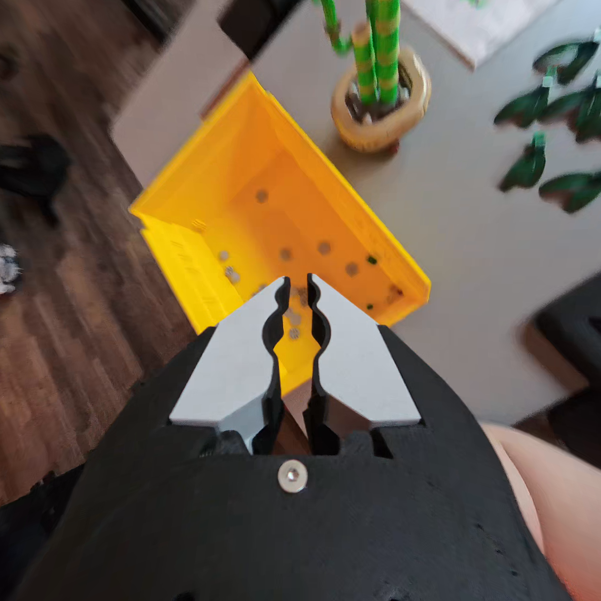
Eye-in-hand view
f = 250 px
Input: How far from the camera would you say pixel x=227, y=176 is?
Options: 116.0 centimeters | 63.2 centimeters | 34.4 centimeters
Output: 34.4 centimeters
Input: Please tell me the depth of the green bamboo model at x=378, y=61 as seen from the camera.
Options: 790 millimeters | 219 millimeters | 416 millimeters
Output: 219 millimeters
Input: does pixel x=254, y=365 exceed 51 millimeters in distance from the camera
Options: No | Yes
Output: Yes
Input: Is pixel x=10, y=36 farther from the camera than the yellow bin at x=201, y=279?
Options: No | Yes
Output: Yes
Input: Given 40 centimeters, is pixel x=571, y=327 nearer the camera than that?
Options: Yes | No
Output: Yes
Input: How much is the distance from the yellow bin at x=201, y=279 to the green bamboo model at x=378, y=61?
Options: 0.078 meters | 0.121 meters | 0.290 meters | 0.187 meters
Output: 0.290 meters
